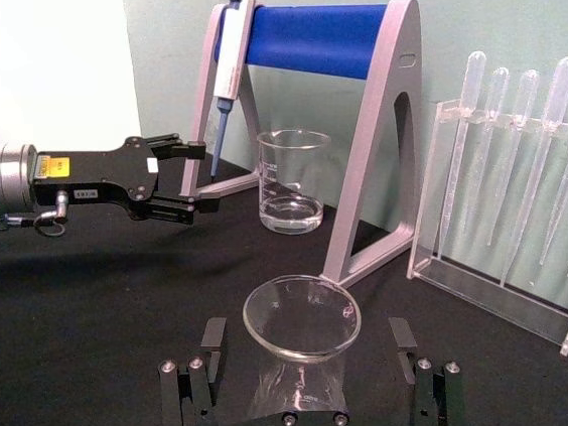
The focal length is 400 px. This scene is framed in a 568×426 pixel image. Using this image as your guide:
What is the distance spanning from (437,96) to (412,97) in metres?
0.064

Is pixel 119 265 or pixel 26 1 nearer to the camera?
pixel 119 265

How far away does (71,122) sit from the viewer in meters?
0.931

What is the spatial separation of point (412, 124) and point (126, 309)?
331 mm

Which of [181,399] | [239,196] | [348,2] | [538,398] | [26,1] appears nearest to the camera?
[181,399]

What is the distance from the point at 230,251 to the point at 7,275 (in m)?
0.232

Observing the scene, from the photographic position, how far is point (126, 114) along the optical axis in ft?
3.311

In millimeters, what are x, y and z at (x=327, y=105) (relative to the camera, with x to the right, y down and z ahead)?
(61, -151, 551)

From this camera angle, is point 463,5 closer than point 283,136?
Yes

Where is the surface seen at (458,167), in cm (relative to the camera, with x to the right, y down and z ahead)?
(17.1, -4.4, 38.3)

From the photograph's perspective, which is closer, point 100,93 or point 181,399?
point 181,399

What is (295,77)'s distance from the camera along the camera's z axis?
580 millimetres

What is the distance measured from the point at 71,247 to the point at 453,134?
43.8 cm

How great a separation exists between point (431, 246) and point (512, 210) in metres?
0.087

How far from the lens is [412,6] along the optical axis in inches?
13.12

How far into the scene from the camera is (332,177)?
58.4cm

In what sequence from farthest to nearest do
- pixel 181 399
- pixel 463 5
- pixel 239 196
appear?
pixel 239 196, pixel 463 5, pixel 181 399

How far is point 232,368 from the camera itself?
31.0cm

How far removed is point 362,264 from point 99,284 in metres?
0.272

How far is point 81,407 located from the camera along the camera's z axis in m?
0.276

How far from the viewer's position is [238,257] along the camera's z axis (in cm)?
45.5

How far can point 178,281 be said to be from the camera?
1.351ft

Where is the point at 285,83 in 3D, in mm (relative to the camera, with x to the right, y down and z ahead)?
(2, -197, 598)
